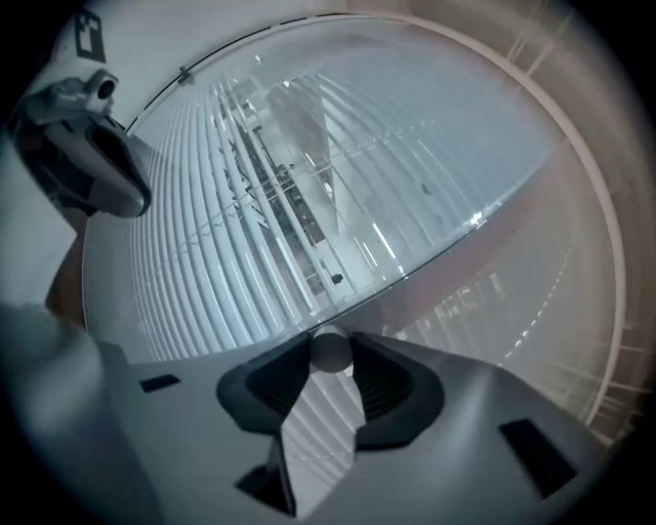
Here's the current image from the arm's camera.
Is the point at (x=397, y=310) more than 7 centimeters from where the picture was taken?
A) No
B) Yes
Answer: B
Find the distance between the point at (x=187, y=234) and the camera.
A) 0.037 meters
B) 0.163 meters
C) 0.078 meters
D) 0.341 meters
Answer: B
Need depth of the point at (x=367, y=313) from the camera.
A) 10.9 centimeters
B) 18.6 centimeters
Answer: A
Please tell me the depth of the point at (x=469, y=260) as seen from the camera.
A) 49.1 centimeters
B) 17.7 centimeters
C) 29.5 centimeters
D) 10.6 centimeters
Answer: D
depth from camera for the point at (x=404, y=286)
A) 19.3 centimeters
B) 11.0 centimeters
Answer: B
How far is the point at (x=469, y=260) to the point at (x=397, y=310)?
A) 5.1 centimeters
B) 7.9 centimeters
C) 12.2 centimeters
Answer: B
